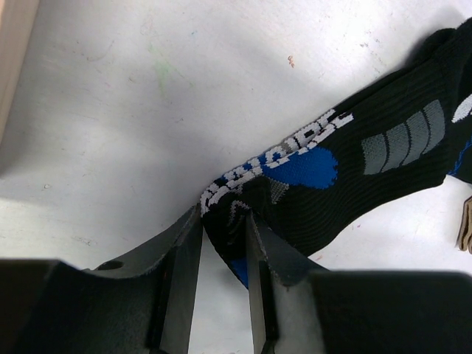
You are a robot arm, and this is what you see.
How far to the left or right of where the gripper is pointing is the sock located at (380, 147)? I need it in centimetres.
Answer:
Seen from the wrist camera, the sock located at (380, 147) is offset from the fingertips by 9.1 cm right.
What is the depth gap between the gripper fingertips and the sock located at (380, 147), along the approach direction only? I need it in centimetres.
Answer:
The approach-axis offset between the TCP and the sock located at (380, 147) is 4.1 cm.
